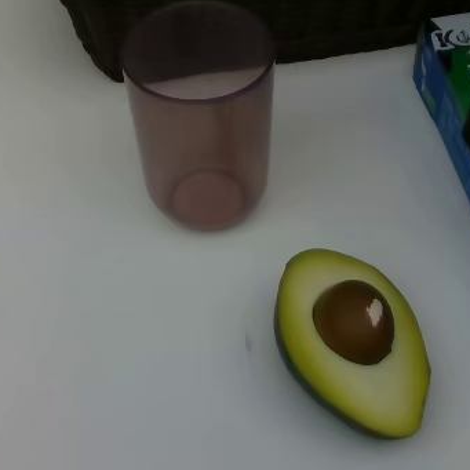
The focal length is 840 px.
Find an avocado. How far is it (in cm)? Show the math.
Location: (354, 343)
Edge pixels: (284, 271), (422, 409)
Apparent size = √((422 − 284)² + (409 − 271)²) = 195 px
True size ≈ 8.6 cm
Depth = focal length × true size ÷ apparent size = 840 × 8.6 ÷ 195 = 37.0 cm
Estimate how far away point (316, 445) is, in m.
0.38
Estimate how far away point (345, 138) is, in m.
0.49
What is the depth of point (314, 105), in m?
0.50
